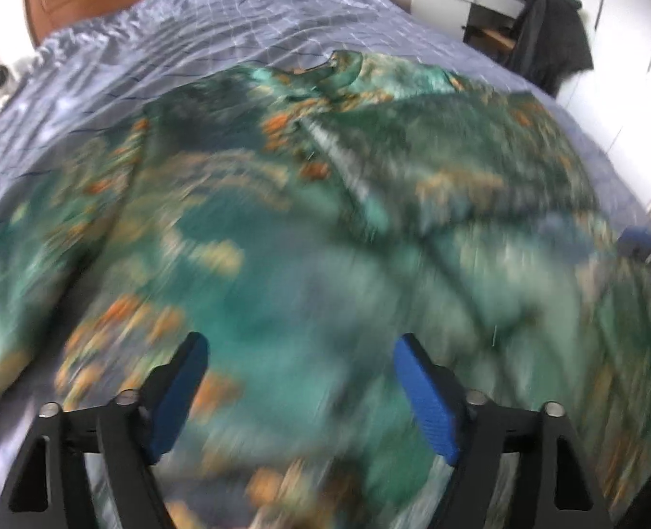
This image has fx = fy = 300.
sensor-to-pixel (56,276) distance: 5.4 inches.
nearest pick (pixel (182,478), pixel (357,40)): Pixel (182,478).
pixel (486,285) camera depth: 6.6 inches.
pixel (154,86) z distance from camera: 12.6 inches.
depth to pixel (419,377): 3.4 inches.
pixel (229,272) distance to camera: 6.4 inches.
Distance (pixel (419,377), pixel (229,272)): 4.7 inches.
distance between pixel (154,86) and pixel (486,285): 18.3 inches.
